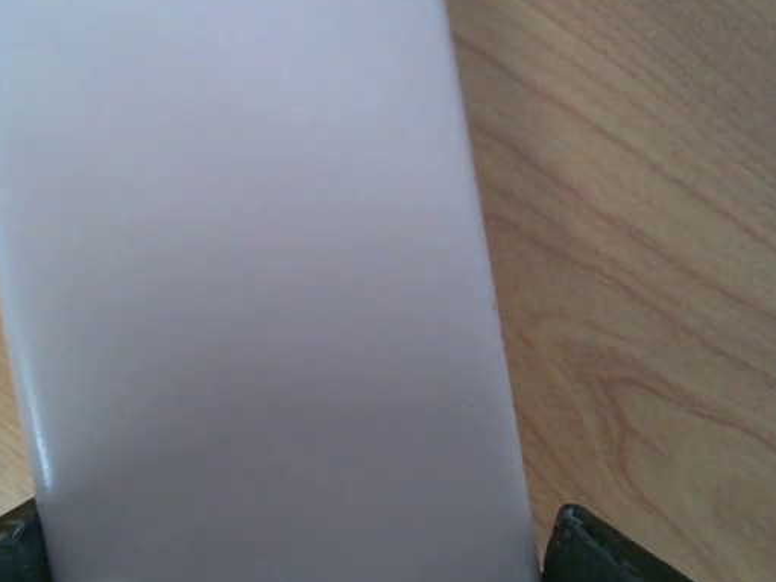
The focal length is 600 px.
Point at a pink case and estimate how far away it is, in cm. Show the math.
Location: (220, 146)
Opposite edges: (13, 360), (490, 279)
Apparent span = √((490 − 13)² + (360 − 279)²) = 484 px
Physical span ≈ 6.8 cm
Depth = focal length × physical span / apparent span = 600 × 6.8 / 484 = 8.4 cm
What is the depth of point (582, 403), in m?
0.12
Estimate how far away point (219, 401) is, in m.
0.08
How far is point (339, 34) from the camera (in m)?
0.08
